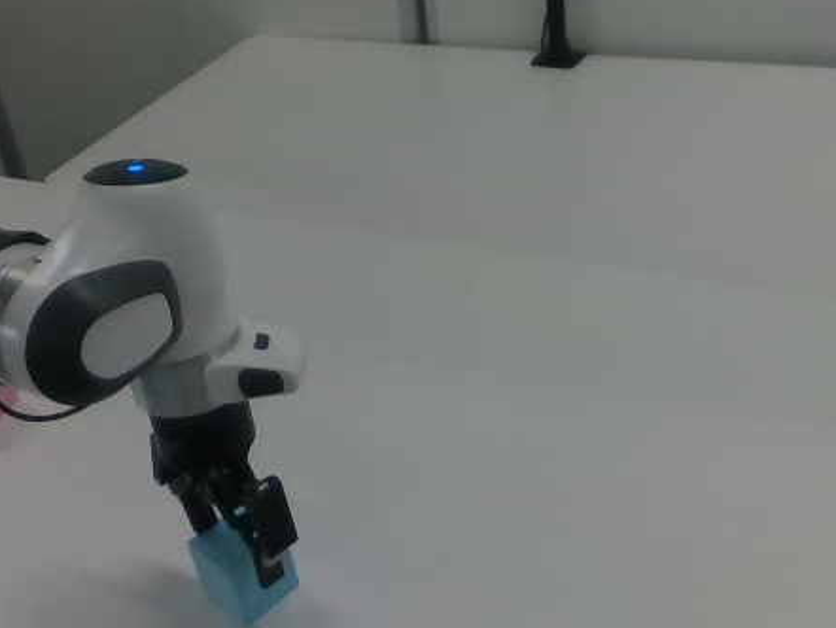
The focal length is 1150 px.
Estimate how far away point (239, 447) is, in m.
0.857
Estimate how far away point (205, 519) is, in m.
0.962
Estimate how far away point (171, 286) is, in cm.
75.7
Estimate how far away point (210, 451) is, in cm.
84.3
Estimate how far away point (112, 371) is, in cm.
72.3
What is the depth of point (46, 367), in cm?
70.2
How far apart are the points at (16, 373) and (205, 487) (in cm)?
20.8
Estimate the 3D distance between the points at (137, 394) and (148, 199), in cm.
15.9
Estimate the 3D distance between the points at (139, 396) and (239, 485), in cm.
10.5
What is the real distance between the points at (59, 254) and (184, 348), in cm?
11.6
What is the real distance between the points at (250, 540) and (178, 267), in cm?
23.4
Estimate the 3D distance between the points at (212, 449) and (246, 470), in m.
0.037
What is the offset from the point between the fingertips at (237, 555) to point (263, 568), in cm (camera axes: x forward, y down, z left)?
-4.7, 0.0, -2.7
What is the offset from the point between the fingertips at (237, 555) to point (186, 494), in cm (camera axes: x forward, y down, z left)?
-2.1, -5.3, 3.8
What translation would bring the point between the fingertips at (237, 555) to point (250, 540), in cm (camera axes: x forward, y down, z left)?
-6.5, -2.6, -1.9
